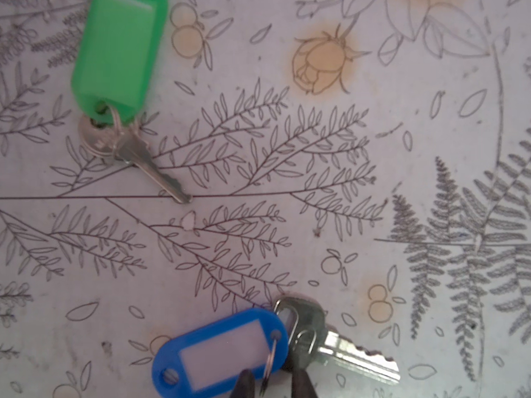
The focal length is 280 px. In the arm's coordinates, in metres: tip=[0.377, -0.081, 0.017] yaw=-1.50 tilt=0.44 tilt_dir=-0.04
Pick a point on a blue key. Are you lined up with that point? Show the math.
Blue key: at (254, 338)
Spot straight below the gripper: (271, 377)
Error right in the image ≈ -0.005 m
Error up in the image ≈ 0.012 m
Image right, in the arm's axes = (cos(yaw), sin(yaw)) = (cos(-1.50), sin(-1.50)) = (0.071, -0.997)
Image up, in the arm's axes = (-sin(yaw), cos(yaw)) = (0.997, 0.071)
Move = error right × image right + error up × image up = -0.005 × (0.071, -0.997) + 0.012 × (0.997, 0.071) = (0.012, 0.006) m
Target = tip + move = (0.377, -0.081) + (0.012, 0.006) = (0.389, -0.075) m
Distance to move = √(0.012² + 0.006²) = 0.013 m
Lined up (within 0.02 m)? 0.013 < 0.02, so yes
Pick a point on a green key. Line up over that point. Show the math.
Green key: at (133, 80)
Spot straight below the gripper: (271, 377)
Error right in the image ≈ -0.043 m
Error up in the image ≈ 0.094 m
Image right, in the arm's axes = (cos(yaw), sin(yaw)) = (cos(-1.50), sin(-1.50)) = (0.071, -0.997)
Image up, in the arm's axes = (-sin(yaw), cos(yaw)) = (0.997, 0.071)
Move = error right × image right + error up × image up = -0.043 × (0.071, -0.997) + 0.094 × (0.997, 0.071) = (0.091, 0.050) m
Target = tip + move = (0.377, -0.081) + (0.091, 0.050) = (0.468, -0.031) m
Distance to move = √(0.091² + 0.050²) = 0.104 m
Lined up already (within 0.02 m)? 0.104 ≥ 0.02, so no
